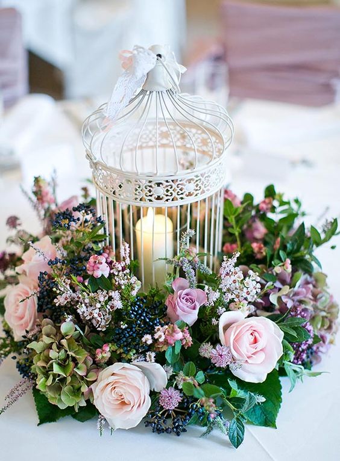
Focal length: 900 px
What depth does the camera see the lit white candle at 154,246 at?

Roughly 102.4 cm from the viewpoint.

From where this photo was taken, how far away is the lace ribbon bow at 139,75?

Its depth is about 94.4 cm.

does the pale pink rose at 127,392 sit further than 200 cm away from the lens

no

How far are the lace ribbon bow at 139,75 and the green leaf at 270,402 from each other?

Somewhere around 37.6 cm.

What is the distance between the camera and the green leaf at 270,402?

Depth: 96.4 cm.

